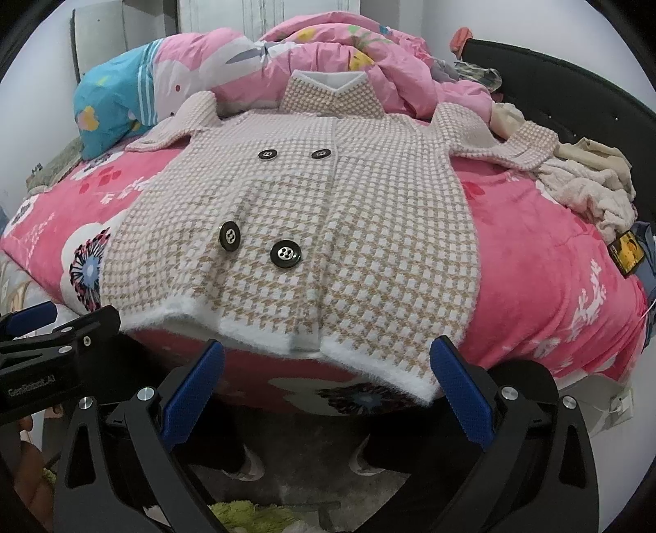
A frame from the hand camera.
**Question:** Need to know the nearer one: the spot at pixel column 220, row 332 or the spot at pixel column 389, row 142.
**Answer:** The spot at pixel column 220, row 332

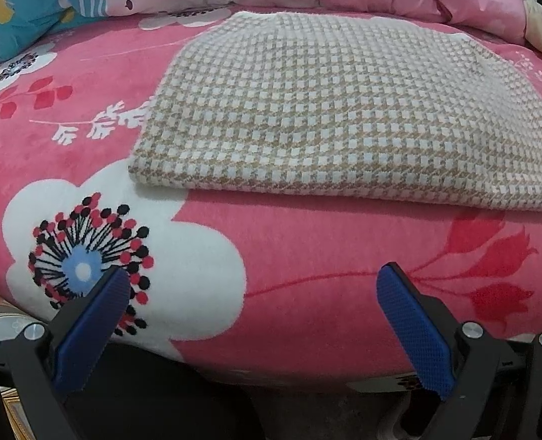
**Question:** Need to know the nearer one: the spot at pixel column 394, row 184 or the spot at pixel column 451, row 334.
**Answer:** The spot at pixel column 451, row 334

